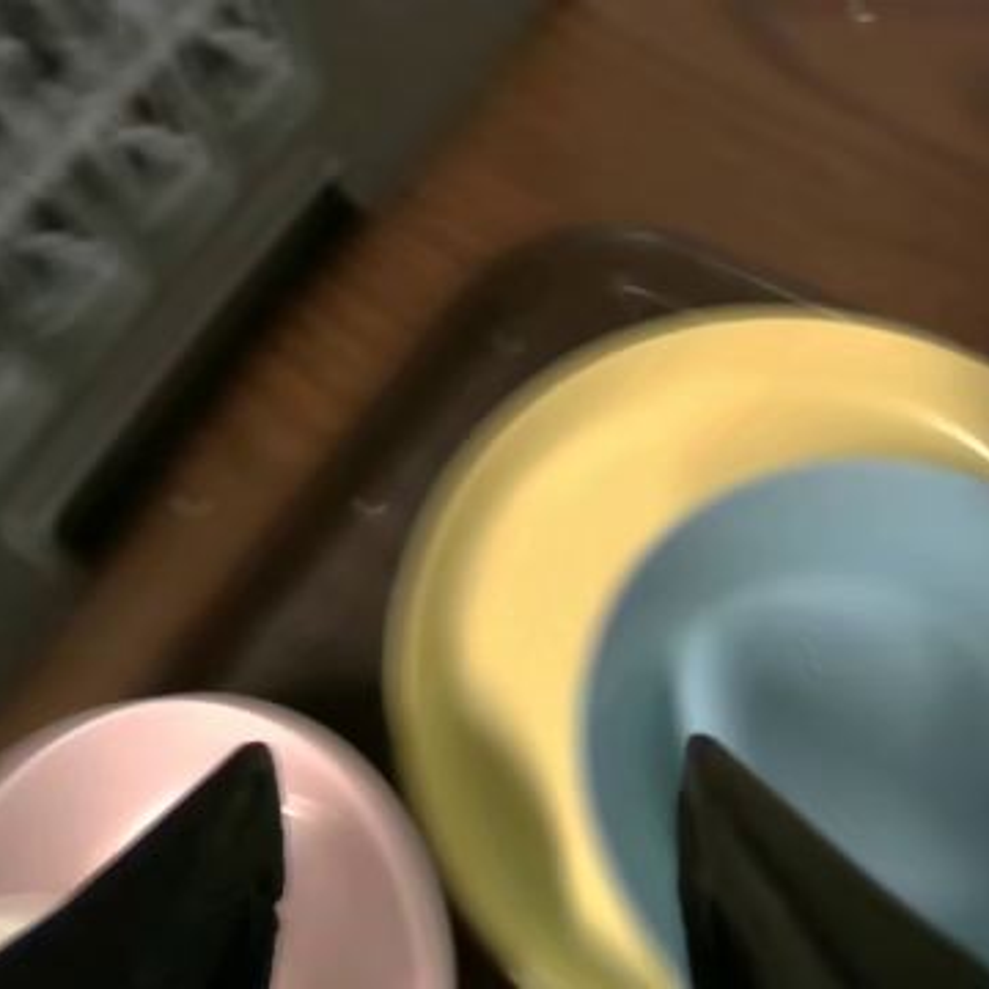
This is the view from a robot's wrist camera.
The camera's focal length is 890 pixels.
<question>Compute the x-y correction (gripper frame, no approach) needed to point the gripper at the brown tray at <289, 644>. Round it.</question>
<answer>5 cm to the left, then 7 cm down.</answer>
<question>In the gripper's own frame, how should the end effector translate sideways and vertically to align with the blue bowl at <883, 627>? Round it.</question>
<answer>10 cm to the right, then 5 cm down.</answer>
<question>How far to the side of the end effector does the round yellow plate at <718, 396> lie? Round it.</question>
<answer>7 cm to the right.</answer>
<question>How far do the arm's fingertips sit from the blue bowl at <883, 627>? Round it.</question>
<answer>16 cm.</answer>
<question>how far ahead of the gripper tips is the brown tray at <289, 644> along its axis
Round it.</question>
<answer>14 cm.</answer>
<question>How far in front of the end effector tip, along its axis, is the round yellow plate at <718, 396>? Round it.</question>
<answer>16 cm.</answer>
